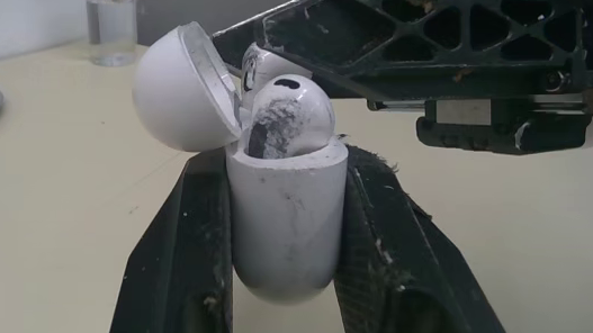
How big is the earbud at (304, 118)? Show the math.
Physical span ≈ 1.4 cm
Opposite edges: (251, 113), (335, 122)
Span in pixels = sqrt((335 - 251)^2 + (122 - 113)^2) = 84 px
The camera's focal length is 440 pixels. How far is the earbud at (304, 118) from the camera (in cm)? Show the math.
Distance from the camera = focal length * physical span / span in pixels = 440 * 1.4 / 84 = 7.3 cm
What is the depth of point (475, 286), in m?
0.061
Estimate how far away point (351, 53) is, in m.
0.083
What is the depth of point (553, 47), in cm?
9.4
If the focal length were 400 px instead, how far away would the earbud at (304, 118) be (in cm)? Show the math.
Distance from the camera = focal length * physical span / span in pixels = 400 * 1.4 / 84 = 6.7 cm
